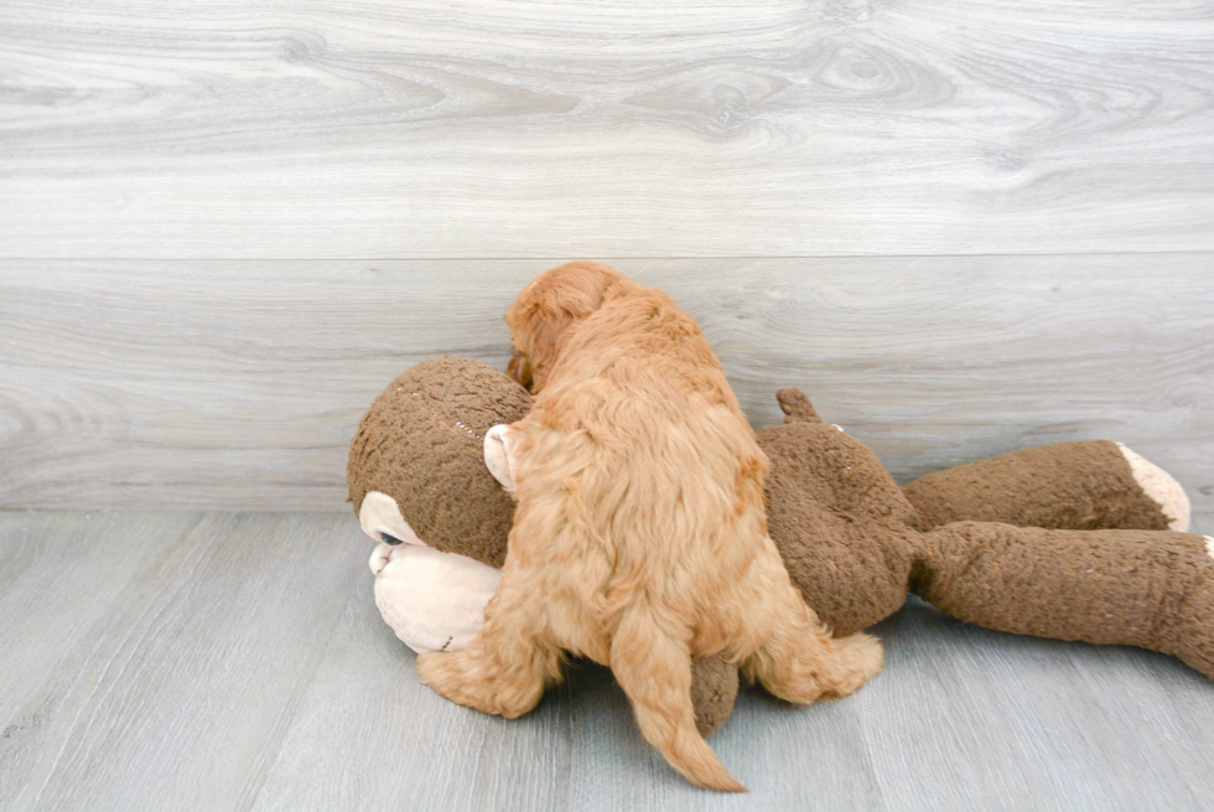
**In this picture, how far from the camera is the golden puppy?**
Somewhere near 0.573 m.

